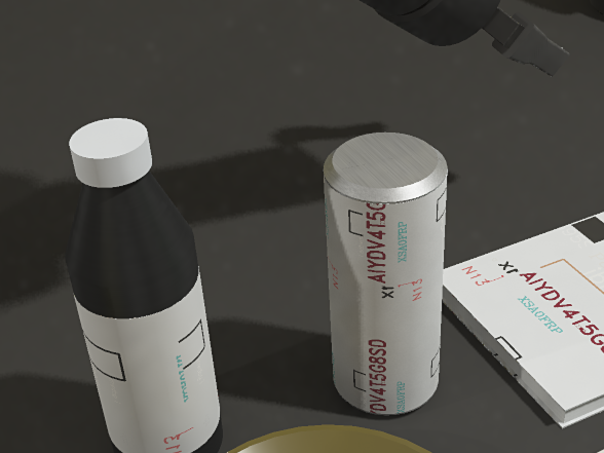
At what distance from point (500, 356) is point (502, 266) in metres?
0.062

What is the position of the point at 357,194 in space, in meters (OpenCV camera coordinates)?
(0.023, -0.013, 0.393)

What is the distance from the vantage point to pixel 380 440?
430 mm

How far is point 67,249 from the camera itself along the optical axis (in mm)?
388

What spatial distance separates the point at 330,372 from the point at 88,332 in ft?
0.477

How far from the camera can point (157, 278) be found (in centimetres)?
37.6

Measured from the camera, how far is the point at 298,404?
18.83 inches

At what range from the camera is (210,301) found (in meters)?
0.546

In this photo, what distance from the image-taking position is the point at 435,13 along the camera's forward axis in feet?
1.621

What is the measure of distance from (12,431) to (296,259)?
0.629ft

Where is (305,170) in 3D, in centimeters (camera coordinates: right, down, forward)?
(0.2, -3.9, 65.2)

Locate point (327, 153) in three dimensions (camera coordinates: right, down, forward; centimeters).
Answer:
(1.8, -5.1, 66.8)

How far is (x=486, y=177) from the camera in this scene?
633 mm

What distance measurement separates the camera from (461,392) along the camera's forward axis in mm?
479

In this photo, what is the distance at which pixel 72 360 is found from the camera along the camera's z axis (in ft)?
1.681
